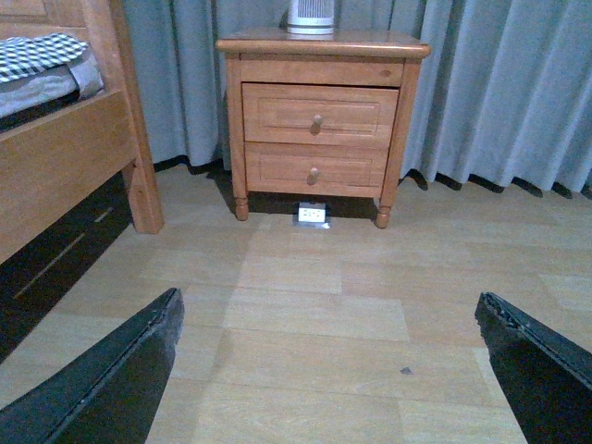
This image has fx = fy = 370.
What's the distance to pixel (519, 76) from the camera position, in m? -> 1.069 m.
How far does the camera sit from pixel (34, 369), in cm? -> 65.4 cm.
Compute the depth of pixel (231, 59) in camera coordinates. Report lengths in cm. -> 84.7 cm.
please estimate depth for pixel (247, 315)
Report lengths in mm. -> 795 mm.
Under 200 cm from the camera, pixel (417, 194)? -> Yes.
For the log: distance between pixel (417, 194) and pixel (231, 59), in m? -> 0.775 m.
